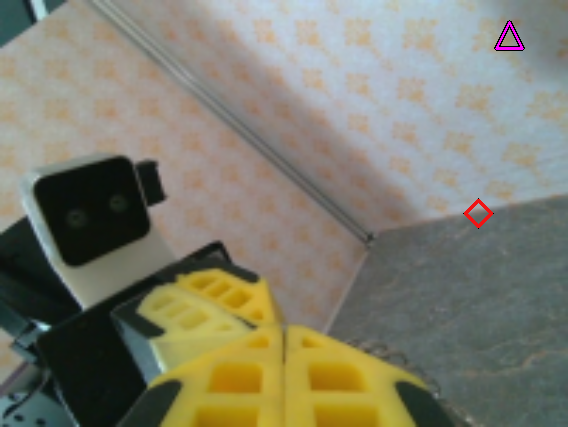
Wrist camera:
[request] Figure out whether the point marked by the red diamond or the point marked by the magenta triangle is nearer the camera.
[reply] The point marked by the magenta triangle.
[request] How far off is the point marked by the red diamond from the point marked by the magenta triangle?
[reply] 35.0 cm.
